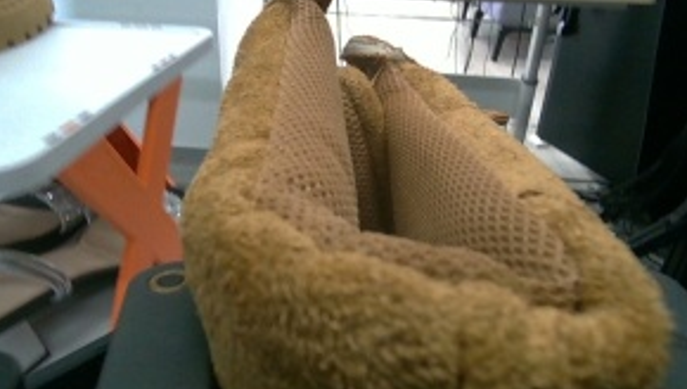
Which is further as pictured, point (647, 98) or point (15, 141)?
point (647, 98)

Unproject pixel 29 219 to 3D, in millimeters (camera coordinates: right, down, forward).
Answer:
(-264, 21, 424)

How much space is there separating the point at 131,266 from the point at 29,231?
0.560ft

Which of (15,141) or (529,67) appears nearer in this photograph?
(15,141)

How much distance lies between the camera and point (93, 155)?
9.65 inches

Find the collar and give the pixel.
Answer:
(394, 295)

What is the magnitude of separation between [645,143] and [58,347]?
1462 millimetres

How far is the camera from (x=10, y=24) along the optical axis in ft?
1.151

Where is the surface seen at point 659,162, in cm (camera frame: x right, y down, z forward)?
(82.2, -8.4, 135.7)

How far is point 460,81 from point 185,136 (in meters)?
1.002

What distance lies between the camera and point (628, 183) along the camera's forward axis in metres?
1.475

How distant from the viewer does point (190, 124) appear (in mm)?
1848

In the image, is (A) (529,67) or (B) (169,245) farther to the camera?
(A) (529,67)

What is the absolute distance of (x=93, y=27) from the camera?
407mm

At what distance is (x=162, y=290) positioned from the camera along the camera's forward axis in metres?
0.080

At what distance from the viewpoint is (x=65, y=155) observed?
220mm

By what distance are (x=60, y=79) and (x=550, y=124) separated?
187.7cm

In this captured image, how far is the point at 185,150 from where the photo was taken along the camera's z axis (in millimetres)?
1859
